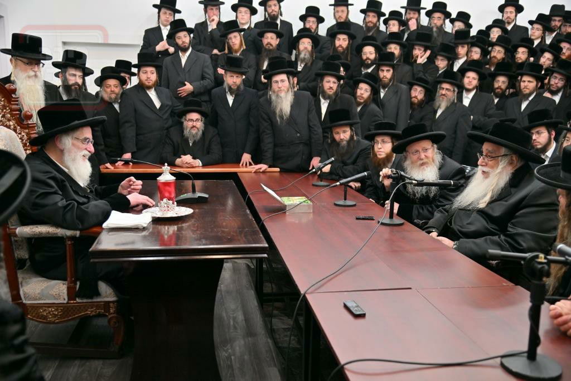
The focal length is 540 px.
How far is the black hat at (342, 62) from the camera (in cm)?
585.0
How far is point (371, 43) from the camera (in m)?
5.830
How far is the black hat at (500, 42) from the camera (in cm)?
620.0
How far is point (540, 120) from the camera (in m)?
4.235
